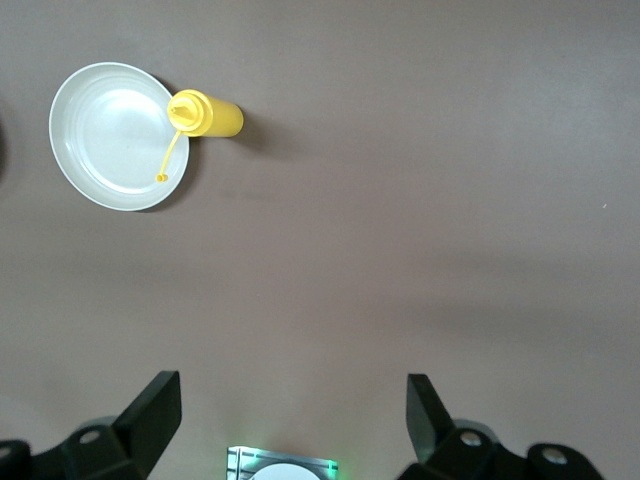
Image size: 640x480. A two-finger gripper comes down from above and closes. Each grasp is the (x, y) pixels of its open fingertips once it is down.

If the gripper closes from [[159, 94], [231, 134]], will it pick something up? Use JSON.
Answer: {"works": true}

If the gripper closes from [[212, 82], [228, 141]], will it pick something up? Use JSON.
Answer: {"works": false, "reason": "slips"}

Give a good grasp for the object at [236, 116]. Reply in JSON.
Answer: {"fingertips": [[191, 148], [192, 84]]}

